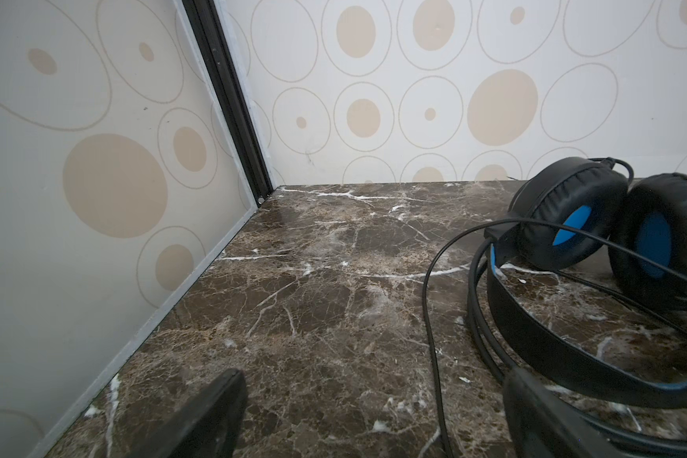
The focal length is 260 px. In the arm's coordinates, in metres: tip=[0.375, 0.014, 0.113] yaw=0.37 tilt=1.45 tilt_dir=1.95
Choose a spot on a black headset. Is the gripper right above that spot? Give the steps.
Black headset: at (678, 226)
Going straight down, the gripper lands: below the picture
Gap right in the picture ~ 0.215 m
Gap up in the picture ~ 0.106 m
Picture right, in the arm's axes = (cos(yaw), sin(yaw)) = (cos(0.37), sin(0.37)) = (0.932, 0.362)
Picture up, in the arm's axes = (-sin(yaw), cos(yaw)) = (-0.362, 0.932)
Move = gap right * picture right + gap up * picture up = 0.215 * (0.932, 0.362) + 0.106 * (-0.362, 0.932) = (0.162, 0.177) m
New position = tip + move = (0.375, 0.014) + (0.162, 0.177) = (0.537, 0.191) m
Distance to move = sqrt(0.162**2 + 0.177**2) = 0.240 m
Lined up (within 0.02 m)? 0.240 >= 0.02, so no
